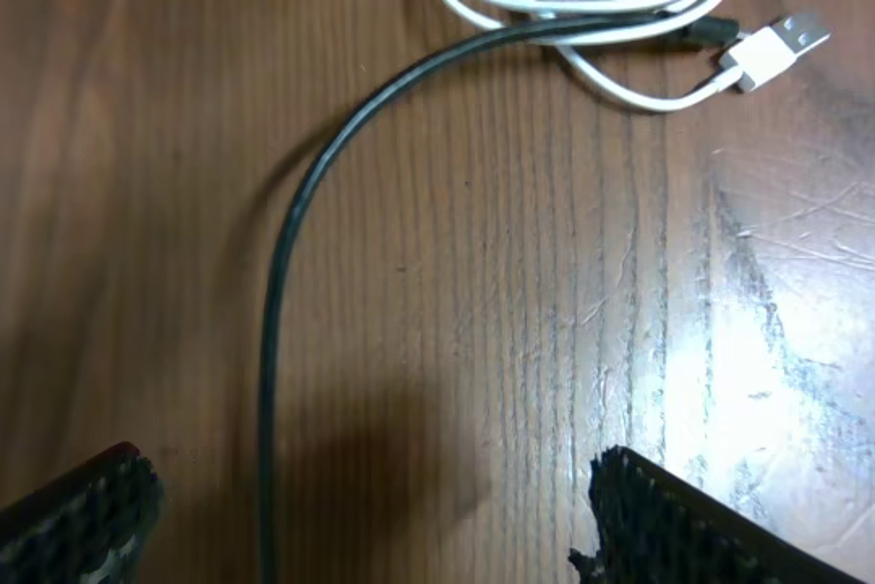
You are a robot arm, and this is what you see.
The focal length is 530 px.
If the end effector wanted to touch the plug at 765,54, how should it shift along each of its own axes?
4.6 in right, 2.7 in up, 4.0 in forward

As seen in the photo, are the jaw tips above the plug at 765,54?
no

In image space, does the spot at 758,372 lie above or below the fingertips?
above

